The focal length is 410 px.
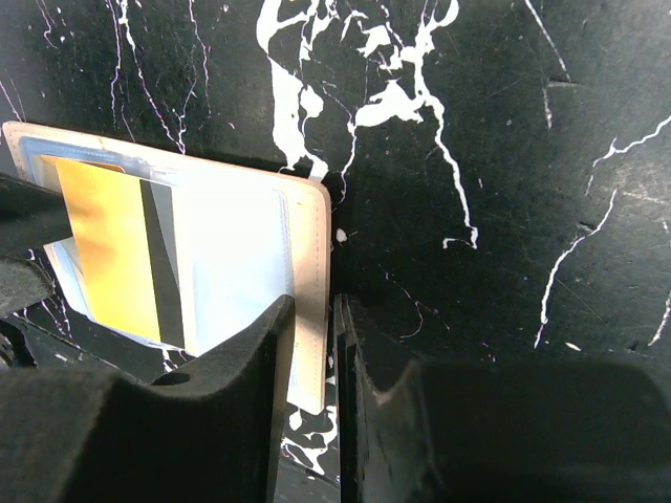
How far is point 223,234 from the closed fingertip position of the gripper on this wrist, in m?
0.04

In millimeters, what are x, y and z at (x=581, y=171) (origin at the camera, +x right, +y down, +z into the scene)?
(61, -21, 101)

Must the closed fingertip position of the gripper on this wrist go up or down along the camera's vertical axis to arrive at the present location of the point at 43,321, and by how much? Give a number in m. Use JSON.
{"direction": "down", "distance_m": 0.026}

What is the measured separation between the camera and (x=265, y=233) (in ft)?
0.47

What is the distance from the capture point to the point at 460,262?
0.413 ft

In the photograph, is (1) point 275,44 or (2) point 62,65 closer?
(1) point 275,44

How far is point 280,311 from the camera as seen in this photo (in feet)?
0.40

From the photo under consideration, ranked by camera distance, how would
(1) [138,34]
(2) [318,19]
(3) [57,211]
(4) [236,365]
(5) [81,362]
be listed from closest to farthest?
(4) [236,365] < (2) [318,19] < (1) [138,34] < (3) [57,211] < (5) [81,362]

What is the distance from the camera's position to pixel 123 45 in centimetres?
13.8

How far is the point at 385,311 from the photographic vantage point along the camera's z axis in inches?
5.78

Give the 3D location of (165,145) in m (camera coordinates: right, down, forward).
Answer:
(-0.063, -0.041, 0.151)

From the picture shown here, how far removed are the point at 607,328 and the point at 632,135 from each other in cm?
5.5

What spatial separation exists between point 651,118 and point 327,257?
0.307ft

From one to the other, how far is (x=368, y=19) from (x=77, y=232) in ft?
0.47

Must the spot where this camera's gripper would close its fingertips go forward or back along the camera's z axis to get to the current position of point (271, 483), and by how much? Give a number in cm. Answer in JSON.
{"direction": "back", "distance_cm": 5.0}

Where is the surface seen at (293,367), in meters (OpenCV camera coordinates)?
(-0.018, 0.047, 0.174)

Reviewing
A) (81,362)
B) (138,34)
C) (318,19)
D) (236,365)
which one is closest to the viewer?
(236,365)

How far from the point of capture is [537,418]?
32mm

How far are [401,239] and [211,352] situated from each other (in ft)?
0.22

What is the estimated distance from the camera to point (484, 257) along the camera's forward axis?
0.12 m

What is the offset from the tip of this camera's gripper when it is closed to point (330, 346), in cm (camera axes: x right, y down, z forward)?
(0.6, 2.0, 1.6)

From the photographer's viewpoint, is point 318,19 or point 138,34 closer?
point 318,19

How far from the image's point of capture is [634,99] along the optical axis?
0.296 feet

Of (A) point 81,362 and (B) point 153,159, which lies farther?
(A) point 81,362

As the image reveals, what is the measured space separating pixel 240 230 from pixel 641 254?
12.1 cm

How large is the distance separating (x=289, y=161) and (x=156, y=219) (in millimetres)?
62

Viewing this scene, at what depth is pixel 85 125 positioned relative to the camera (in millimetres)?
163
